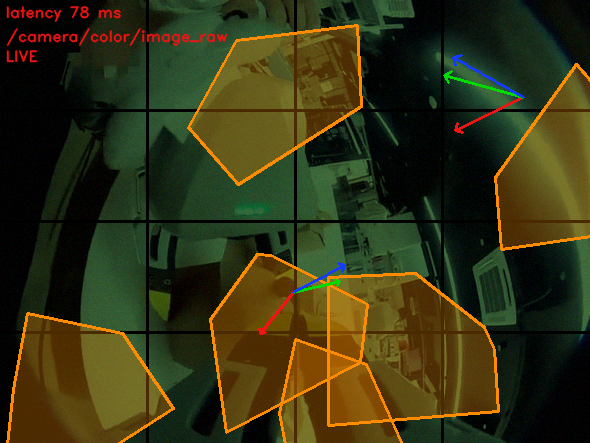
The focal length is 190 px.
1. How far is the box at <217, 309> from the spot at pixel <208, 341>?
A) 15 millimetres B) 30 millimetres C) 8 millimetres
B) 30 millimetres
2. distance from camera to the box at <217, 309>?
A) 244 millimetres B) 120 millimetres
B) 120 millimetres
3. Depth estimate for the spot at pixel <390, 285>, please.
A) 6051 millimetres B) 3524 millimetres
B) 3524 millimetres
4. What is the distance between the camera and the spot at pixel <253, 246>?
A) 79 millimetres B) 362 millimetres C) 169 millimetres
C) 169 millimetres
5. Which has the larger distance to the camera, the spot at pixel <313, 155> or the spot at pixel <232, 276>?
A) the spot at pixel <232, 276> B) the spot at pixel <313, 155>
B) the spot at pixel <313, 155>
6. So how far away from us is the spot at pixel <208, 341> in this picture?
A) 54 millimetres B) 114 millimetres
B) 114 millimetres
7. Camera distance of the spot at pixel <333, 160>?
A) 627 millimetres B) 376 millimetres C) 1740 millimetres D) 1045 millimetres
A) 627 millimetres
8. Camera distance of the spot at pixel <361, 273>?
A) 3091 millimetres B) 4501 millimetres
A) 3091 millimetres
